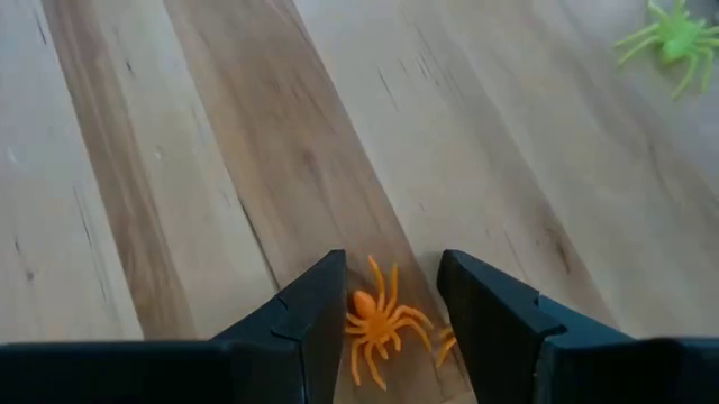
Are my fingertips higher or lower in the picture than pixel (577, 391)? The fingertips are higher in the picture.
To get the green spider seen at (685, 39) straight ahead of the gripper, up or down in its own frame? Move the gripper up.
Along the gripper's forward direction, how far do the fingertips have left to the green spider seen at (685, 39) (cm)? Roughly 2.8 cm ahead of the tips.
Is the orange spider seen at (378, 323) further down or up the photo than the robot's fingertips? In the photo, the orange spider seen at (378, 323) appears further down.
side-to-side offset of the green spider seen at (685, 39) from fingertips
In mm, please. That's 89 mm to the right.
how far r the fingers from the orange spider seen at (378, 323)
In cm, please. Close to 1.8 cm.
